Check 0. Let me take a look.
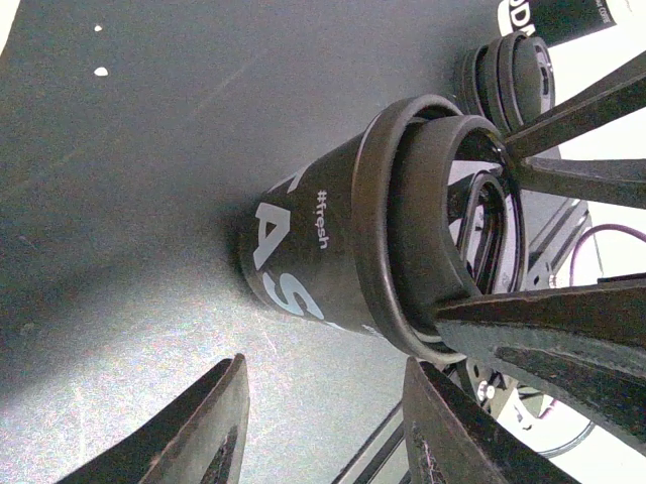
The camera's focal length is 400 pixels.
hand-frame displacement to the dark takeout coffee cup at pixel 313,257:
0cm to the left, 1cm up and 4cm forward
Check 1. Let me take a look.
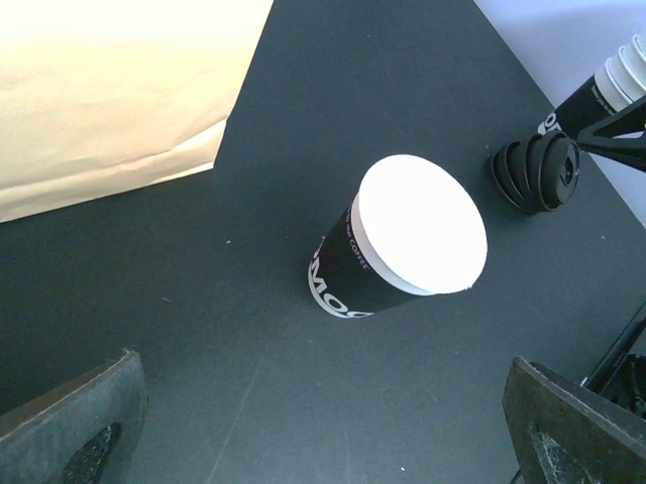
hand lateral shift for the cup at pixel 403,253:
4cm to the right
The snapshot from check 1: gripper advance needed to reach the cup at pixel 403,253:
12cm
